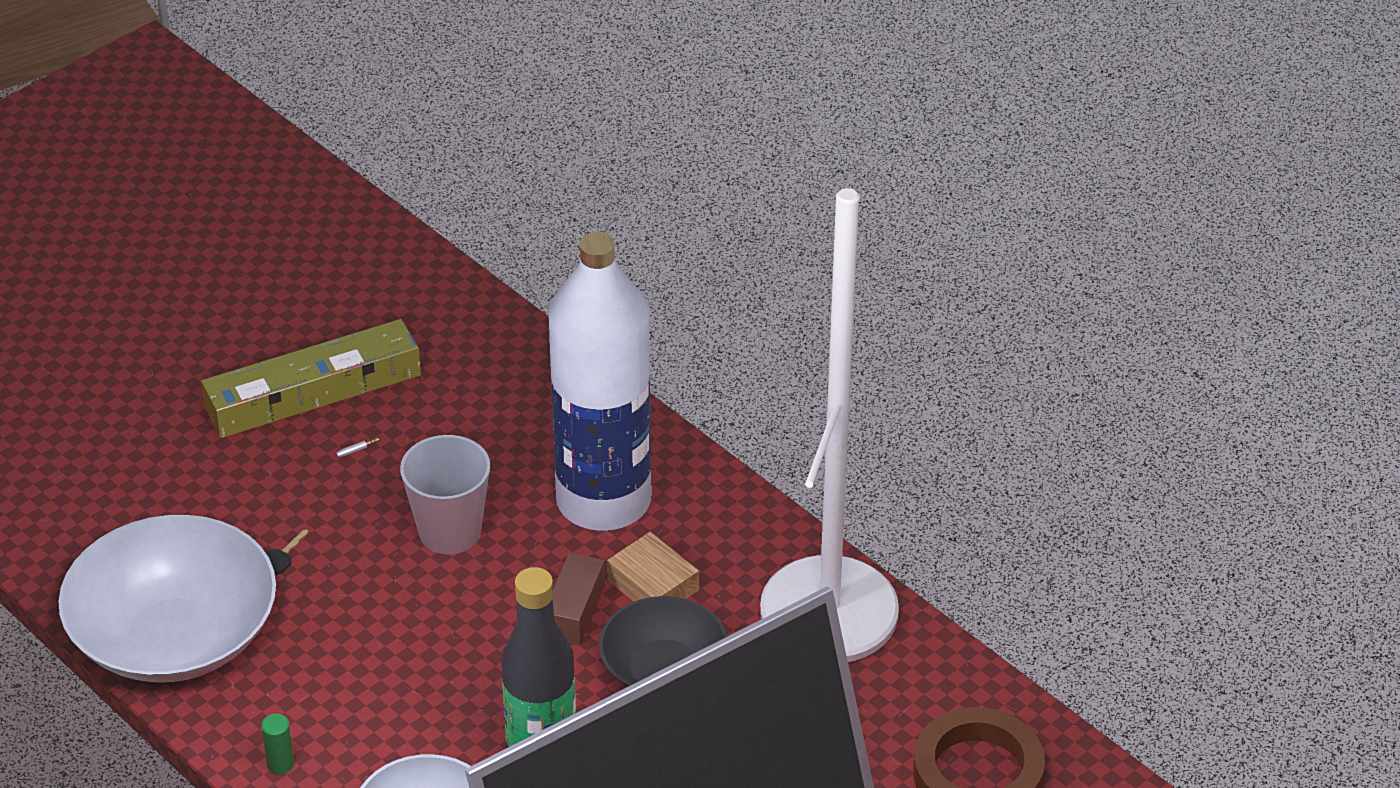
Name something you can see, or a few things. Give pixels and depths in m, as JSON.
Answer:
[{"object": "bowl", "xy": [656, 636], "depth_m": 2.895}, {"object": "box", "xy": [310, 378], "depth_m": 3.084}]

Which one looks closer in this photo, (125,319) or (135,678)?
(135,678)

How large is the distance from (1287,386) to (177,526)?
169.9 centimetres

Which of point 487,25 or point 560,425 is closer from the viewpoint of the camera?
point 560,425

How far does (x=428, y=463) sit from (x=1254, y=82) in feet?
6.396

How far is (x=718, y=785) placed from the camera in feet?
8.718

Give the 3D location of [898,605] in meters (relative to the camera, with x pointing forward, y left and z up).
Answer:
(2.915, -0.177, -0.188)

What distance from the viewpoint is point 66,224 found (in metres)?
3.297

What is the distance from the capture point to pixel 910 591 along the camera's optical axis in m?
2.942

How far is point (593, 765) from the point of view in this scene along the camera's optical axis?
2584mm

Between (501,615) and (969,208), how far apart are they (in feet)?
5.264

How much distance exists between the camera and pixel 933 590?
3.872 m

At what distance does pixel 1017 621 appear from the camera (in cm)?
383.7

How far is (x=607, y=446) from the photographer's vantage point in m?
2.920

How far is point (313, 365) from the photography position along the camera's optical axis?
3097 mm

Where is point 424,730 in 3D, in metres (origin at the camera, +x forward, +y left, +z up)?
(2.824, 0.237, -0.290)

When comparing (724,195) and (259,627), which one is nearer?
(259,627)

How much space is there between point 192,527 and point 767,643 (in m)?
0.592
